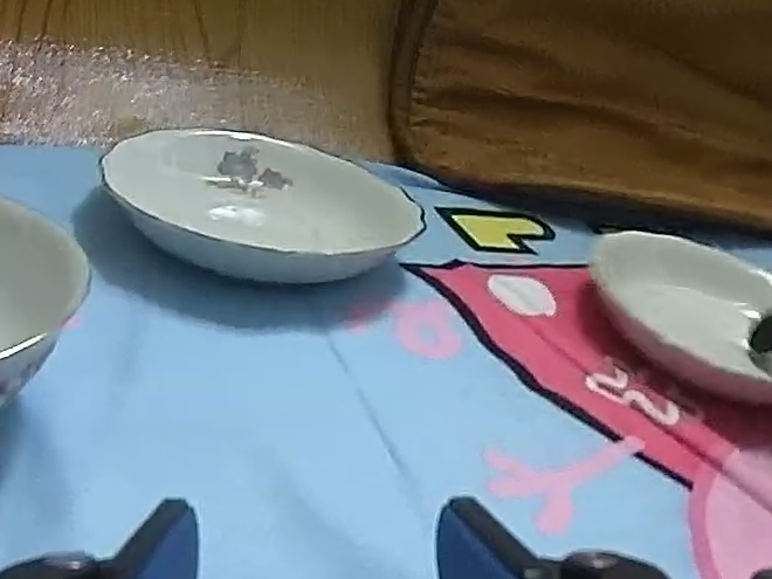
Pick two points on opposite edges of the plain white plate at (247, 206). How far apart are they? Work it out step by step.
Real size ≈ 11.0 cm
Edges: (101, 173), (408, 242)
Size in pixels = √((408 - 101)² + (242 - 173)²) = 315 px
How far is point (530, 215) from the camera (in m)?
0.410
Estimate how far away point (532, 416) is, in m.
0.258
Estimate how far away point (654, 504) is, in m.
0.233
